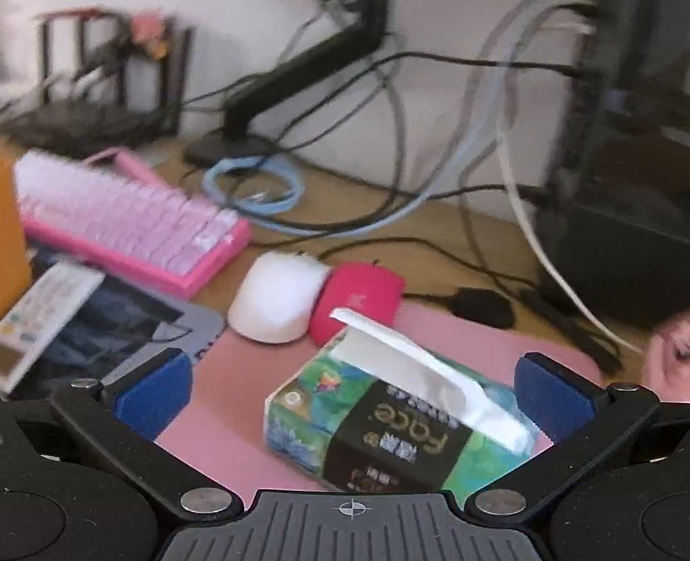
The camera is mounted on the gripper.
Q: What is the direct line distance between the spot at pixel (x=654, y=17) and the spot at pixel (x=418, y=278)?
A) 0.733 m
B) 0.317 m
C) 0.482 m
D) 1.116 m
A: B
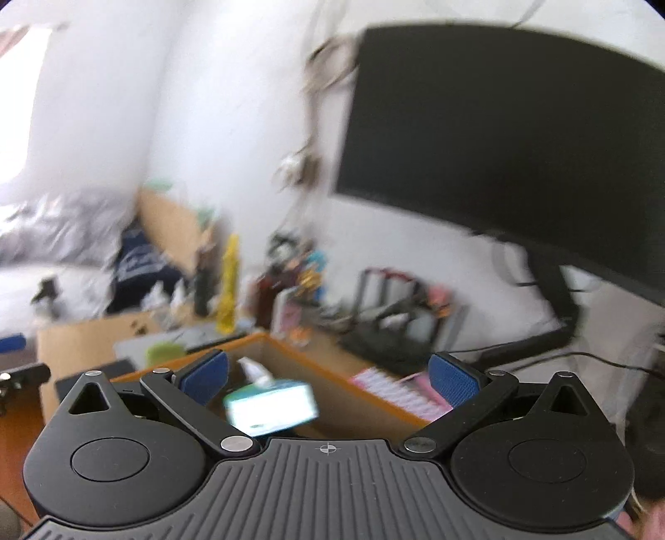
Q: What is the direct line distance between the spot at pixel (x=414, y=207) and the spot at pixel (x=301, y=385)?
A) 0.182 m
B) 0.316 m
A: B
